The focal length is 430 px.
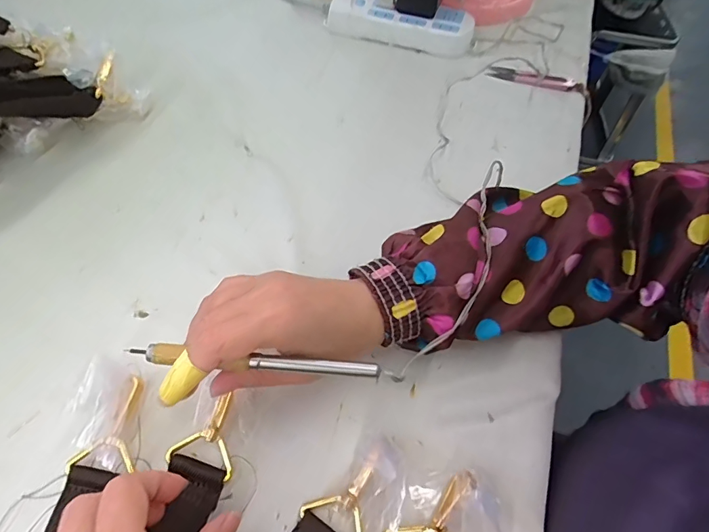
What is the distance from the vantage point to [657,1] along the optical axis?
1.139 metres

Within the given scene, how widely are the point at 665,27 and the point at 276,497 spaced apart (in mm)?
1439

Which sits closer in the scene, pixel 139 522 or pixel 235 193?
pixel 139 522

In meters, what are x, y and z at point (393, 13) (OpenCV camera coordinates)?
(0.049, -0.322, 0.553)

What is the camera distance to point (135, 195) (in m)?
0.392

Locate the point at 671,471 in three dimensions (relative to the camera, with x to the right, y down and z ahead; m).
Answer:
(0.159, 0.103, 0.218)

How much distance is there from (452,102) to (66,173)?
15.66 inches

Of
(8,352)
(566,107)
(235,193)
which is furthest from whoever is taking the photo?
(566,107)

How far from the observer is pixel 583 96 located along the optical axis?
0.508m

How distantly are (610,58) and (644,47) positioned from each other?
85 mm

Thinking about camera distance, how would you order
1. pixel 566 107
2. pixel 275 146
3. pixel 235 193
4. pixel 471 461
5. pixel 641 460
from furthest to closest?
pixel 566 107, pixel 275 146, pixel 235 193, pixel 471 461, pixel 641 460

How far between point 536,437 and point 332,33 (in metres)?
0.530

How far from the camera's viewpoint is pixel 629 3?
1.105 m

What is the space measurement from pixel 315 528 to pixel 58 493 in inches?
5.99

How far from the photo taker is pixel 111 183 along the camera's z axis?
1.312ft

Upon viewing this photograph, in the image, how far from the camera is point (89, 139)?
0.422 meters

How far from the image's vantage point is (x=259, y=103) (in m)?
0.484

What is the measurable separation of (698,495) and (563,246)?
0.492 ft

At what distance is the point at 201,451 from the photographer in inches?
10.72

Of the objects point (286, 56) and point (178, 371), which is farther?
point (286, 56)

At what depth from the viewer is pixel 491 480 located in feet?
0.880

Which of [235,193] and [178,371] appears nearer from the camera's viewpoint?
[178,371]

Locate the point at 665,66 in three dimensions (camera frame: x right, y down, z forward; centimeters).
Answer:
(87.1, -55.9, 122.5)
